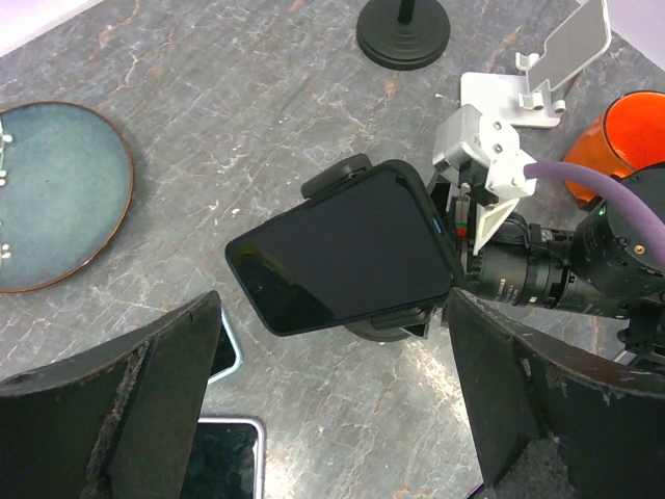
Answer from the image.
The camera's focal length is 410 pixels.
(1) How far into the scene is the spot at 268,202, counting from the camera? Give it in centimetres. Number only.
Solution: 43.4
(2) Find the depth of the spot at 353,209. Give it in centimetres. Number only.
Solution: 21.8
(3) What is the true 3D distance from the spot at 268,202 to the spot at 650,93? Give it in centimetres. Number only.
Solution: 37.5
